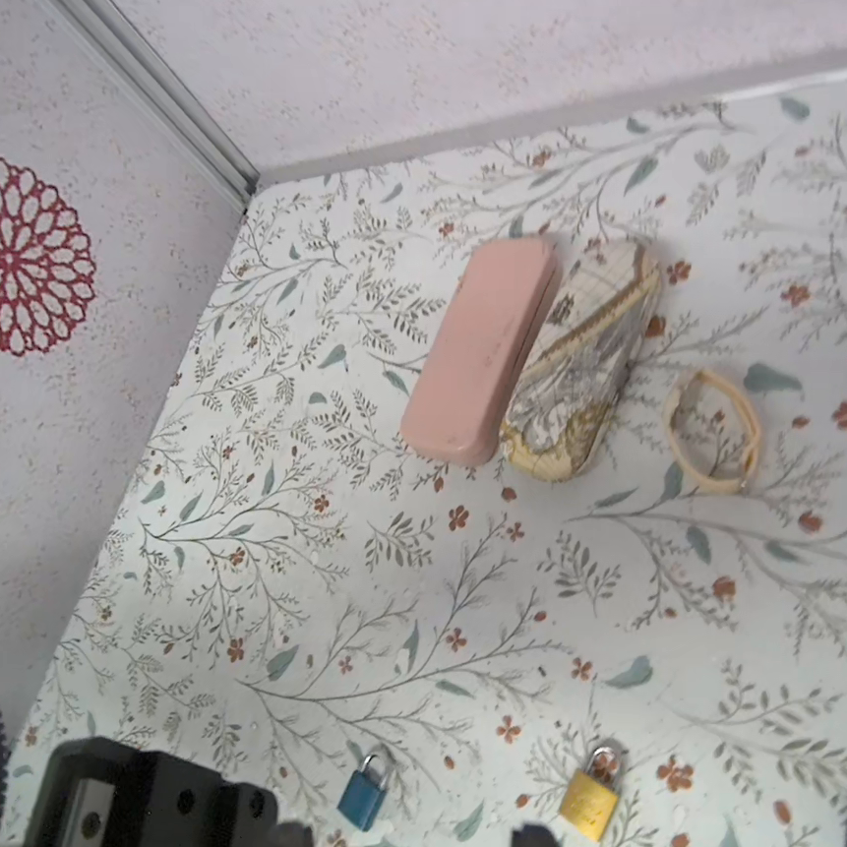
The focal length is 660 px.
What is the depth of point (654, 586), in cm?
37.5
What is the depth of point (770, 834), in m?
0.307
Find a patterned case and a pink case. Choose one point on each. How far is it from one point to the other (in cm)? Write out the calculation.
Patterned case: at (580, 356), depth ≈ 41.3 cm
Pink case: at (495, 315), depth ≈ 47.0 cm
Gap across the image ≈ 6.0 cm
Depth gap = 47.0 - 41.3 = 5.7 cm
Total distance = √(gap across the image² + depth gap²) = √(6.0² + 5.7²) = 8.3 cm
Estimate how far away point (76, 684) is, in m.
0.607
